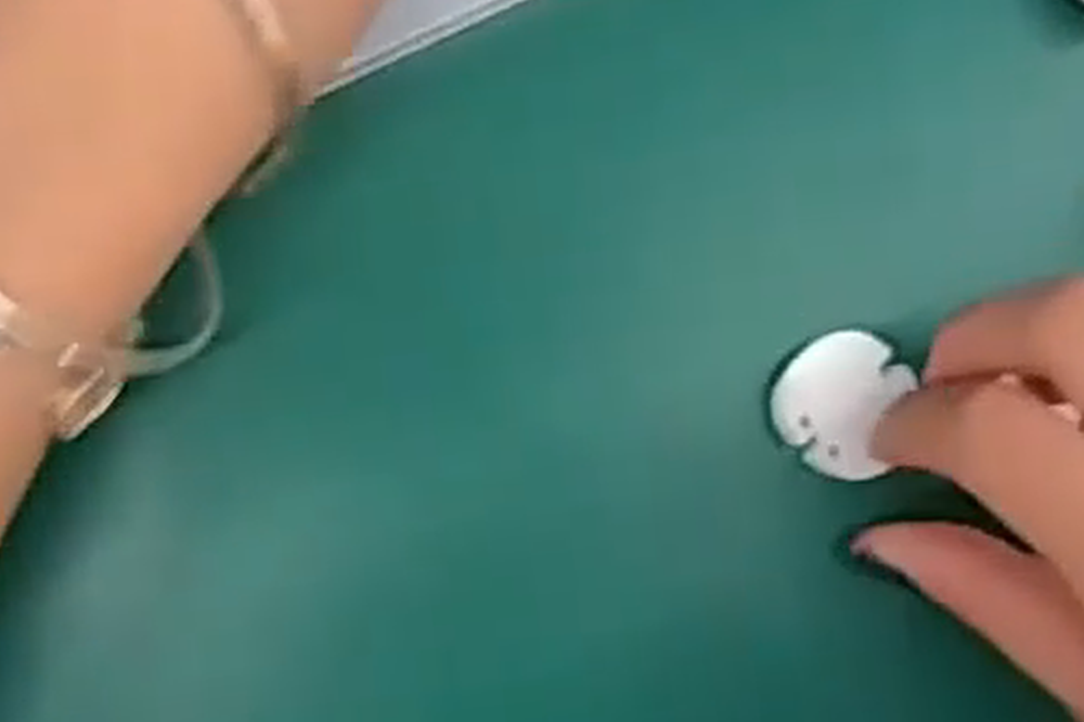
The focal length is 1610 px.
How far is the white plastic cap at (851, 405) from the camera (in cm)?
31.0
